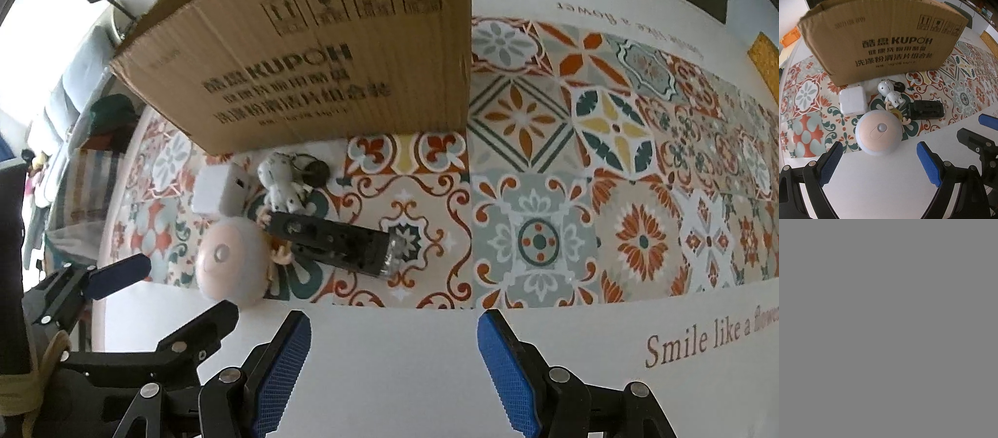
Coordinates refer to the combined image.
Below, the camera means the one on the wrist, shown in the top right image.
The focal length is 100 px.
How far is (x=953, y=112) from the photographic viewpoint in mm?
189

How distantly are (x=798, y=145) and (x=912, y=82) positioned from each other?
277 millimetres

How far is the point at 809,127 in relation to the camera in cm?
16.1

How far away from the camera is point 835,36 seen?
0.274 ft

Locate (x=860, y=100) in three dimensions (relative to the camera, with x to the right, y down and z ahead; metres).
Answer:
(-0.043, -0.014, 0.155)

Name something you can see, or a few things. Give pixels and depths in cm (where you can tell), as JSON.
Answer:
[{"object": "brown cardboard box", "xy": [881, 42], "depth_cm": 11.4}, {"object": "round pink-topped dome", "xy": [878, 133], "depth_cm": 13.5}, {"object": "white figurine keychain", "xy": [891, 94], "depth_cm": 16.8}, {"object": "woven basket", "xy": [992, 44]}, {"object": "white square charger", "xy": [853, 101], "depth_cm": 15.4}]

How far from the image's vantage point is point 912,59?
0.532 feet

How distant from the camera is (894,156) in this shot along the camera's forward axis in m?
0.159

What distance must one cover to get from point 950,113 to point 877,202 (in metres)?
0.226

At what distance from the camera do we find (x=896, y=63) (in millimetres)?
165

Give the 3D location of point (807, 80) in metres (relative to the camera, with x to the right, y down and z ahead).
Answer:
(-0.199, -0.077, 0.194)

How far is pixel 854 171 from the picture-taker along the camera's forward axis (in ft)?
0.479

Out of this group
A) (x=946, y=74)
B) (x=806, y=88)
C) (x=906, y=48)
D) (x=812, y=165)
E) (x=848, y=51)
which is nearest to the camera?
(x=812, y=165)

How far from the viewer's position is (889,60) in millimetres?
155

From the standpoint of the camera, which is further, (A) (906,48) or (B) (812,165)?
(A) (906,48)

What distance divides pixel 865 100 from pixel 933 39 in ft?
0.478

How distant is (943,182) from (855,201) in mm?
172

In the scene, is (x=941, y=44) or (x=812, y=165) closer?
(x=812, y=165)
